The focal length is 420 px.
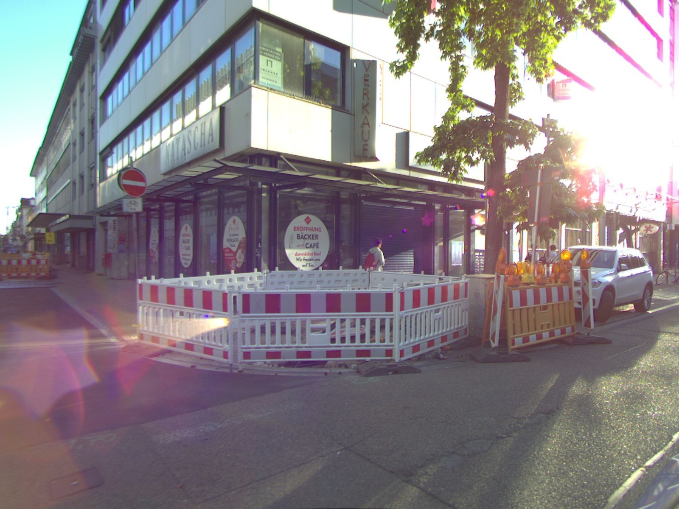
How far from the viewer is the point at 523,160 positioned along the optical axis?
7.63 m

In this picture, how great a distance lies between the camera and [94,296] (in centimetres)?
1430

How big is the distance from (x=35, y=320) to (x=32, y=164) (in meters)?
68.7

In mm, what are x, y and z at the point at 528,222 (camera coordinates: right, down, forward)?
(3502, -583, 7737)

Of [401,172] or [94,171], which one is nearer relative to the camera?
[401,172]

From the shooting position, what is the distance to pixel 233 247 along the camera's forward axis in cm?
1112

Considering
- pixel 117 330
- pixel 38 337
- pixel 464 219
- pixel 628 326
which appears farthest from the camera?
pixel 464 219

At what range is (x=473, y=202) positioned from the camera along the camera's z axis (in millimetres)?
12975

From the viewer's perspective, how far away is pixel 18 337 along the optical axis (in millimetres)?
7642

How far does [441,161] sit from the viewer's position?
8384 millimetres

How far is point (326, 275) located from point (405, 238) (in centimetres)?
563

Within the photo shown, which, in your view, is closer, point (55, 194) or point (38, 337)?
point (38, 337)

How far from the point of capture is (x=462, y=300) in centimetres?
692

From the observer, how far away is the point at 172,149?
1324 centimetres

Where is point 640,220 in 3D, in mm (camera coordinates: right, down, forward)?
(19673, -2130, 27141)

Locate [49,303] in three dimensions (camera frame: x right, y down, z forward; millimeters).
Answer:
(-8599, 1396, 12700)

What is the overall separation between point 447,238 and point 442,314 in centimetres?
777

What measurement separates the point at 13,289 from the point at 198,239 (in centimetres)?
952

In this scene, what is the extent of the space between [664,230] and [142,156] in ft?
109

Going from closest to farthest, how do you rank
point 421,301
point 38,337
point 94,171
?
1. point 421,301
2. point 38,337
3. point 94,171

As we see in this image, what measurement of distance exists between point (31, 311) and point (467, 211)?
13.6 m

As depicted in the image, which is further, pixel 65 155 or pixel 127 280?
pixel 65 155

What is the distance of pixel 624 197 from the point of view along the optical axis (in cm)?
2370
